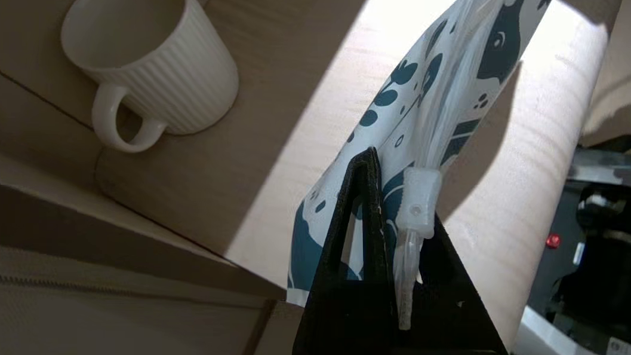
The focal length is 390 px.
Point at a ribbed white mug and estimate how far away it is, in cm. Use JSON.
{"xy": [141, 40], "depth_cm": 30.0}
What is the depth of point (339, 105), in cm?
31.9
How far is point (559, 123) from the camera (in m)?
0.292
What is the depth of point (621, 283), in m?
0.742
